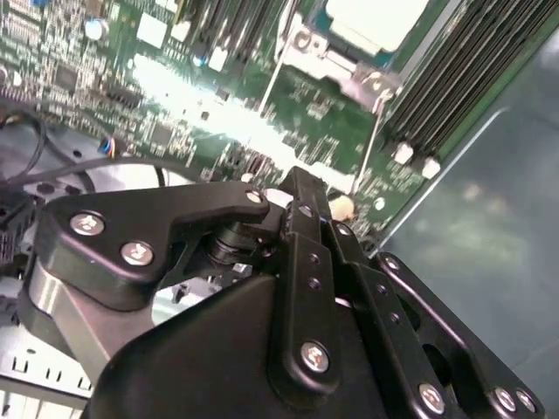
Point (x=541, y=328) has a depth from the camera of 23.9 centimetres.
Comparing point (x=440, y=35) with point (x=232, y=299), the nearer to the camera is point (x=232, y=299).
Relative to the camera, point (x=68, y=21) sits at a depth of 17.9 centimetres.
